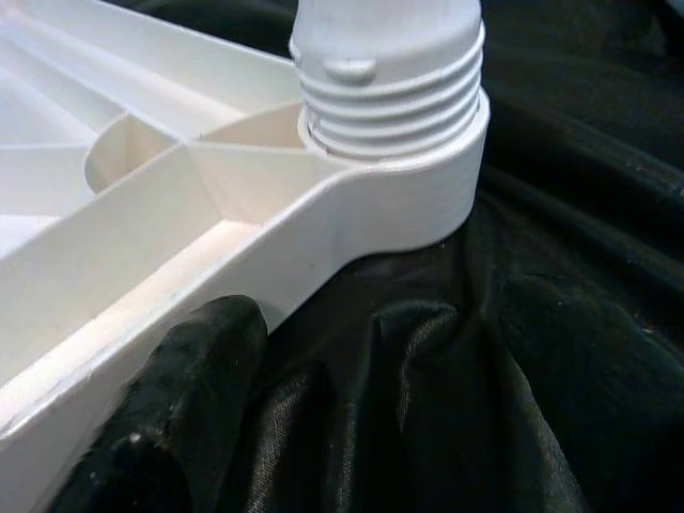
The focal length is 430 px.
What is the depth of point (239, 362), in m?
0.08
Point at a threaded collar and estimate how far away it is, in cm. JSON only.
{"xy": [390, 92], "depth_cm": 9.3}
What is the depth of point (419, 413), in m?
0.10
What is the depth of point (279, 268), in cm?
10.6
